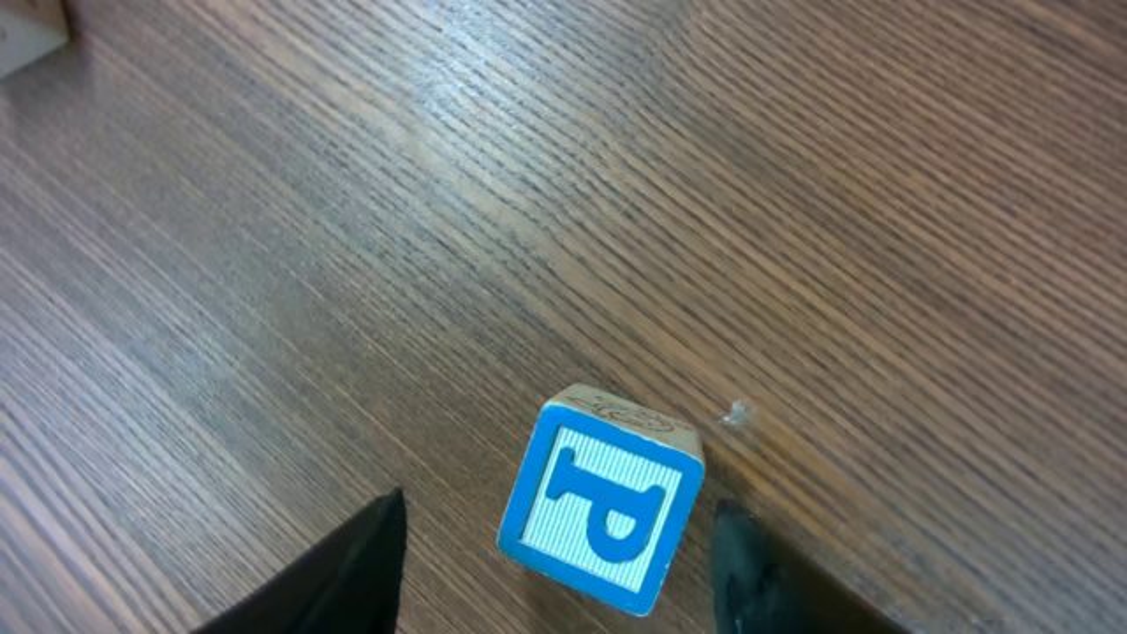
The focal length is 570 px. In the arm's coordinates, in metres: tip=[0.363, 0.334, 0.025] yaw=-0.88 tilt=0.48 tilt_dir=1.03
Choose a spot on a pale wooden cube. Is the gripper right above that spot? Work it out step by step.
Pale wooden cube: at (29, 29)
Where the gripper would land: (561, 517)
Offset right in the picture ≈ -0.152 m
Offset up in the picture ≈ 0.114 m
Picture right, in the arm's axes = (cos(yaw), sin(yaw)) = (cos(-0.88), sin(-0.88)) = (0.637, -0.771)
Picture up, in the arm's axes = (-sin(yaw), cos(yaw)) = (0.771, 0.637)
Move = offset right × picture right + offset up × picture up = -0.152 × (0.637, -0.771) + 0.114 × (0.771, 0.637) = (-0.009, 0.190) m
Target = tip + move = (0.363, 0.334) + (-0.009, 0.190) = (0.354, 0.524) m
Distance to move = √((-0.009)² + 0.190²) = 0.190 m
Lined up (within 0.02 m)? 0.190 ≥ 0.02, so no
